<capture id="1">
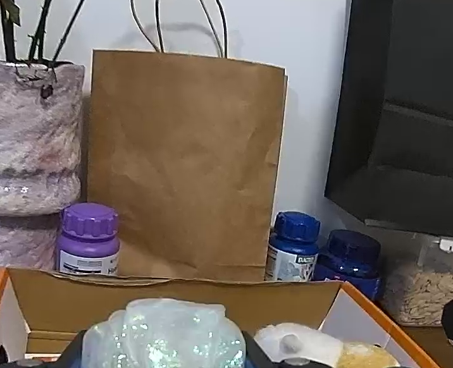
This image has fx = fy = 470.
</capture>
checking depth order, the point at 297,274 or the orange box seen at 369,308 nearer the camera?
The orange box seen at 369,308.
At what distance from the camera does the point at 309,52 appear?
Roughly 0.541 m.
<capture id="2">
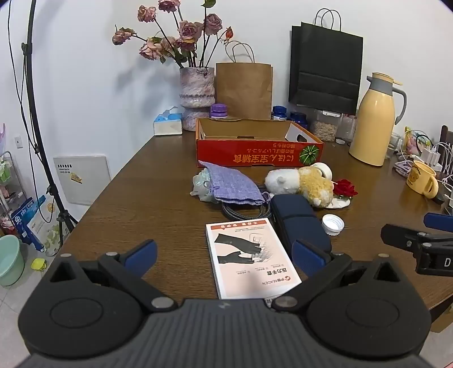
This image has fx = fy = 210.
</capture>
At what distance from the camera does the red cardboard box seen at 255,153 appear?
Roughly 0.491 m.
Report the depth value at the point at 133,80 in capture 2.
Roughly 0.745 m.
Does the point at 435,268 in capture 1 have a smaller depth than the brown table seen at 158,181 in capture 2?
No.
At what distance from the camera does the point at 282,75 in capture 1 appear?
Roughly 0.484 m.
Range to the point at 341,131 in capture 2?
Roughly 0.817 m.
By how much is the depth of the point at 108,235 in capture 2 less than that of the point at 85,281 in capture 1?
0.084 m.
